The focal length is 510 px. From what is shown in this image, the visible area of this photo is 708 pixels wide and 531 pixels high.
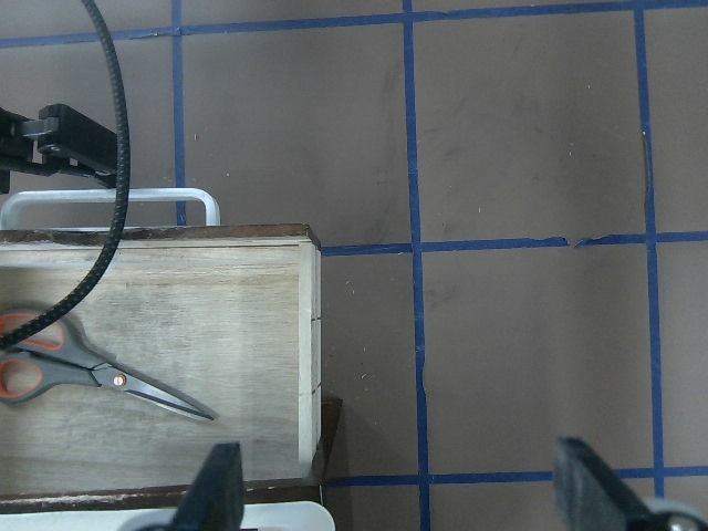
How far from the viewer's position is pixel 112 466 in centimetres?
41.0

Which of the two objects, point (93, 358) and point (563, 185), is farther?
point (563, 185)

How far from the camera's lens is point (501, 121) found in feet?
1.727

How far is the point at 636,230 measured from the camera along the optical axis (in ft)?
1.712

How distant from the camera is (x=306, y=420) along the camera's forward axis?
357mm

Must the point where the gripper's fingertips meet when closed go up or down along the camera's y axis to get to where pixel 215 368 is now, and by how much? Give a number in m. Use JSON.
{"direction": "down", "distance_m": 0.024}

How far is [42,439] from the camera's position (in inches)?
16.28

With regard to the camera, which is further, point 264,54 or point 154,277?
point 264,54

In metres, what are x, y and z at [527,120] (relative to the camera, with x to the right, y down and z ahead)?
(0.175, -0.151, 0.526)

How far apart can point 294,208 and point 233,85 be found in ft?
0.471

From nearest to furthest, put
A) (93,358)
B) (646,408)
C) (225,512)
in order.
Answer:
(225,512) → (93,358) → (646,408)

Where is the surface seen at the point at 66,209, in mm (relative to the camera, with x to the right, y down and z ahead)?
(-304, -61, 541)

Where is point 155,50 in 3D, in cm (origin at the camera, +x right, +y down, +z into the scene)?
(-21.0, -22.8, 53.9)

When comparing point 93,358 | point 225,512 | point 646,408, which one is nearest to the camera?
point 225,512

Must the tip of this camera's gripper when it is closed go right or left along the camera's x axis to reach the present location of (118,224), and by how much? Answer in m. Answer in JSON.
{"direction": "left", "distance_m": 0.163}

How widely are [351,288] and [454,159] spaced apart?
16.9 cm

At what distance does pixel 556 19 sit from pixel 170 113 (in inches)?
16.15

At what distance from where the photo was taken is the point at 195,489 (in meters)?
0.120

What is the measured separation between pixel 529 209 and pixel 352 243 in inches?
7.26

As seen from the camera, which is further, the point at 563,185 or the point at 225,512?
the point at 563,185

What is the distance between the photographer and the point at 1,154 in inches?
12.77

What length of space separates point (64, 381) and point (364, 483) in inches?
11.83

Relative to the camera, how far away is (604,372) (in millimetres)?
522

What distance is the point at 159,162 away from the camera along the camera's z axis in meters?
0.538

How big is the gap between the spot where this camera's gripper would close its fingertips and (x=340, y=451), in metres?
0.395

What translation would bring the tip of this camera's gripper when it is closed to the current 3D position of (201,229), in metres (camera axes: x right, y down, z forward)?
(-0.119, -0.084, 0.198)

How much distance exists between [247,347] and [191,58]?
1.055 ft
